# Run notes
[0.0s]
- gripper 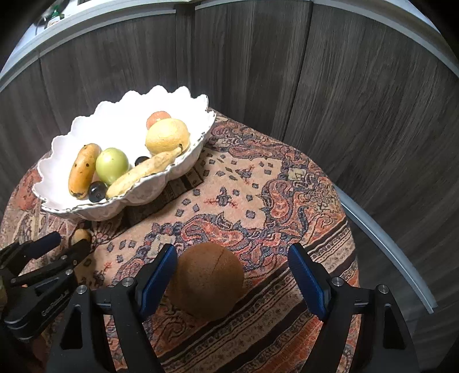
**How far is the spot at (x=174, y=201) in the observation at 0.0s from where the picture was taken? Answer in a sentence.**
The spot at (x=174, y=201) in the observation at 0.0s sits 7.8 in from the camera.

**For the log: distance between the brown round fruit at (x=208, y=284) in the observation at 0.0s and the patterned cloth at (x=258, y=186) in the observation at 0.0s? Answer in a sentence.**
The straight-line distance between the brown round fruit at (x=208, y=284) in the observation at 0.0s and the patterned cloth at (x=258, y=186) in the observation at 0.0s is 5.6 in.

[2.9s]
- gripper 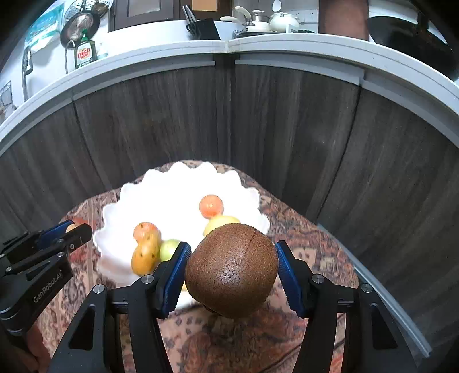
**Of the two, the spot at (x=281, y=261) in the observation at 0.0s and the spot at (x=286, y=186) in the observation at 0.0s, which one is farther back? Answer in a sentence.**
For the spot at (x=281, y=261) in the observation at 0.0s versus the spot at (x=286, y=186) in the observation at 0.0s, the deeper object is the spot at (x=286, y=186) in the observation at 0.0s.

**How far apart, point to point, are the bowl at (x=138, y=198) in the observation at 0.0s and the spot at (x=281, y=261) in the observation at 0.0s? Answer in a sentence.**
Measured point to point, the bowl at (x=138, y=198) in the observation at 0.0s and the spot at (x=281, y=261) in the observation at 0.0s are 5.8 in apart.

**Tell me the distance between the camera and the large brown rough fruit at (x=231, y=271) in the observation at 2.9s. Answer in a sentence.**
The z-distance from the camera to the large brown rough fruit at (x=231, y=271) in the observation at 2.9s is 3.3 in.

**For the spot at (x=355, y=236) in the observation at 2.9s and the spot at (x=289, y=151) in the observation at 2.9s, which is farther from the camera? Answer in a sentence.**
Of the spot at (x=355, y=236) in the observation at 2.9s and the spot at (x=289, y=151) in the observation at 2.9s, the more remote from the camera is the spot at (x=289, y=151) in the observation at 2.9s.

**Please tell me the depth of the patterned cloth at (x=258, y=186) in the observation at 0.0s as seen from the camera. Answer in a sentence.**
The estimated depth of the patterned cloth at (x=258, y=186) in the observation at 0.0s from the camera is 8.6 in.

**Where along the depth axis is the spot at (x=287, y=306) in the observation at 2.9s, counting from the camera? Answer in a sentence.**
The spot at (x=287, y=306) in the observation at 2.9s has a depth from the camera of 8.3 in.

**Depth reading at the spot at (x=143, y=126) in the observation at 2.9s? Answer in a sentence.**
The depth of the spot at (x=143, y=126) in the observation at 2.9s is 16.1 in.

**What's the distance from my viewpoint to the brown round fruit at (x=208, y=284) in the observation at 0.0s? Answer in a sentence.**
The depth at the brown round fruit at (x=208, y=284) in the observation at 0.0s is 4.1 in.

